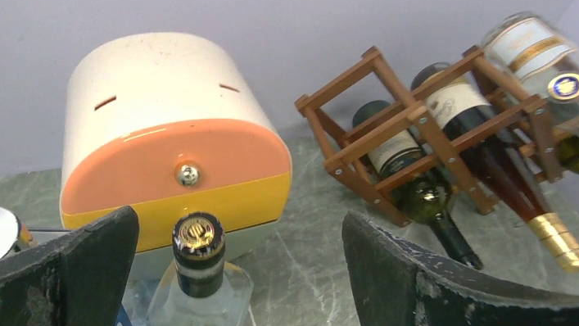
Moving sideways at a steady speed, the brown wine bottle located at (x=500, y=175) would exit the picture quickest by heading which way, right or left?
Right.
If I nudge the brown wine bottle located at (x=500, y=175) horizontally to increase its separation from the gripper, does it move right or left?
Right.
